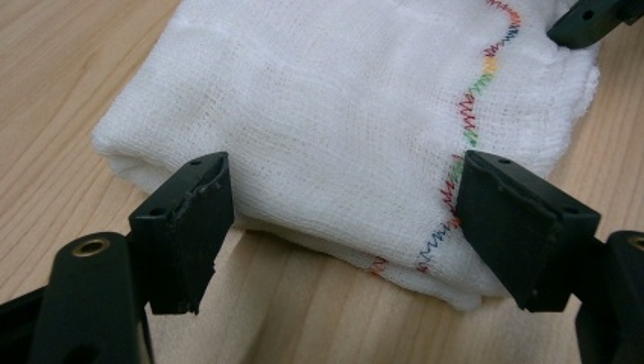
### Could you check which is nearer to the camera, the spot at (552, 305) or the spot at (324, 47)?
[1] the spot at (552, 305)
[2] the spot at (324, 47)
[1]

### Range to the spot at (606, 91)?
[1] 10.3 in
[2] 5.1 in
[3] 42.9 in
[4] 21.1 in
[2]

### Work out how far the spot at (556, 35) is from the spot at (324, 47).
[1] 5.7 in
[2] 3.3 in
[2]

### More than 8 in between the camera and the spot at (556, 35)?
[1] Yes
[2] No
[2]

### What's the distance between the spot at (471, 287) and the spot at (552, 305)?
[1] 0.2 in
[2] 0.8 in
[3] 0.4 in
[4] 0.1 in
[2]

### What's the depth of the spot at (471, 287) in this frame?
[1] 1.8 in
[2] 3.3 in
[2]

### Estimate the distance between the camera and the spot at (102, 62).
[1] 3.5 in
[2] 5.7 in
[2]

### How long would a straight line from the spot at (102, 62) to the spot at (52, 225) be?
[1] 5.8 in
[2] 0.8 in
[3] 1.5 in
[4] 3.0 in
[4]

